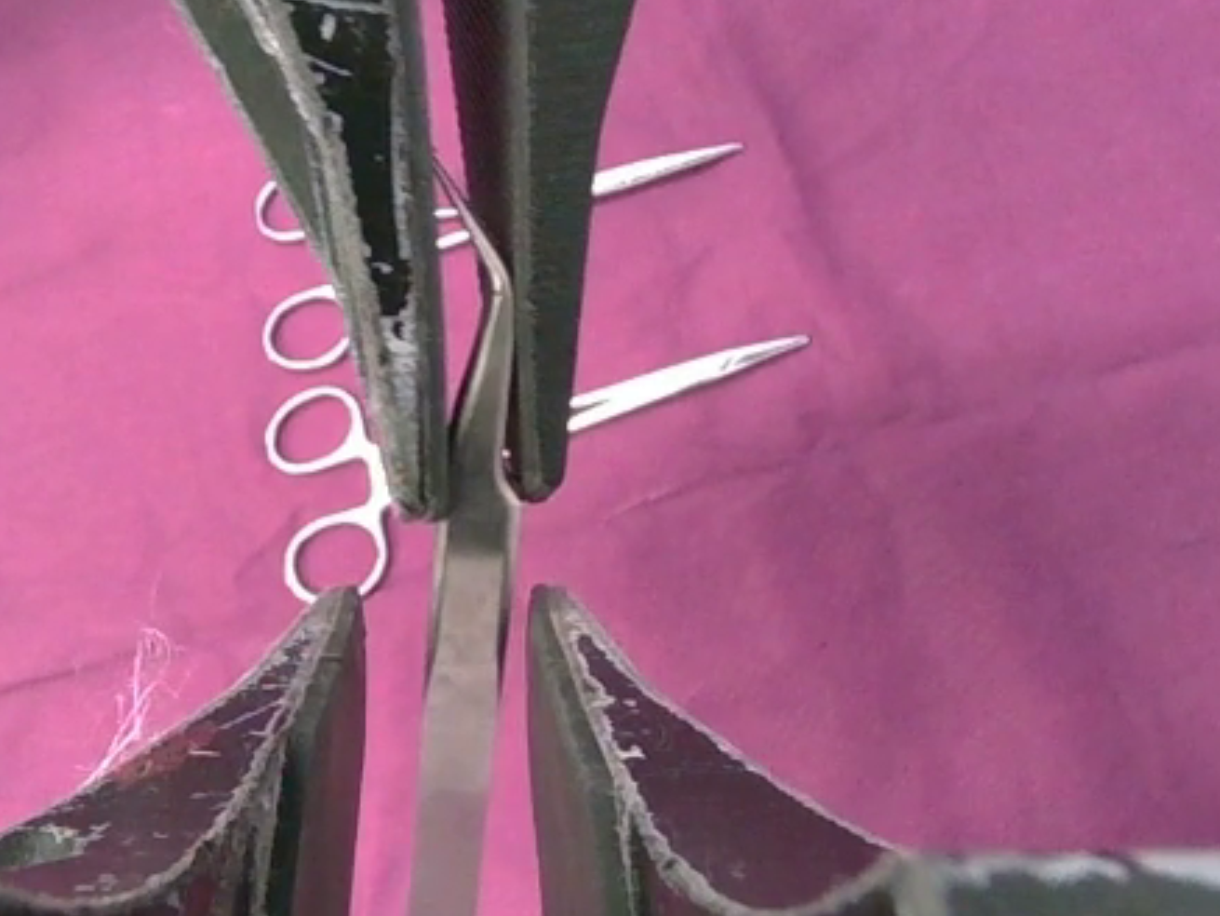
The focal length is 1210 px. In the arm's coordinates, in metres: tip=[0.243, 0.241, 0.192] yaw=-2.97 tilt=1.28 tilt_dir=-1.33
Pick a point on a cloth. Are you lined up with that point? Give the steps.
Cloth: at (1171, 51)
Where the gripper would land if it went straight down: (446, 616)
Offset right in the image ≈ 0.169 m
Offset up in the image ≈ 0.200 m
Image right, in the arm's axes = (cos(yaw), sin(yaw)) = (cos(-2.97), sin(-2.97)) = (-0.985, -0.171)
Image up, in the arm's axes = (-sin(yaw), cos(yaw)) = (0.171, -0.985)
Move = offset right · image right + offset up · image up = 0.169 · (-0.985, -0.171) + 0.200 · (0.171, -0.985) = (-0.132, -0.226) m
Target = tip + move = (0.243, 0.241) + (-0.132, -0.226) = (0.111, 0.015) m
Distance to move = √((-0.132)² + (-0.226)²) = 0.262 m
Lined up (within 0.02 m)? 0.262 ≥ 0.02, so no
